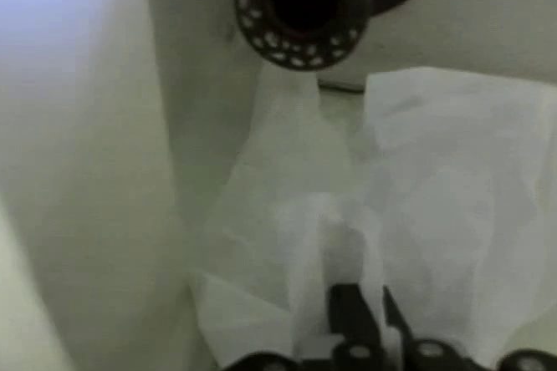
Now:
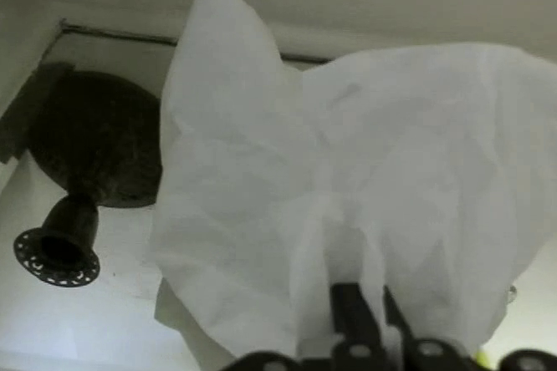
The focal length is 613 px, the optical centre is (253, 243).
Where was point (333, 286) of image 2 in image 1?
moved
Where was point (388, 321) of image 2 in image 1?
on the gripper
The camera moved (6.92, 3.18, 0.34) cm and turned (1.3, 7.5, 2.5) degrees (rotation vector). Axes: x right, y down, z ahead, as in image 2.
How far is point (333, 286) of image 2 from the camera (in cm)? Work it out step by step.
In image 1: it moved, so can't triangulate
Depth ≈ 16.1 cm
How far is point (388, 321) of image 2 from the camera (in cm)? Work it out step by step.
In image 1: it moves with the camera, so can't triangulate
Depth ≈ 14.3 cm
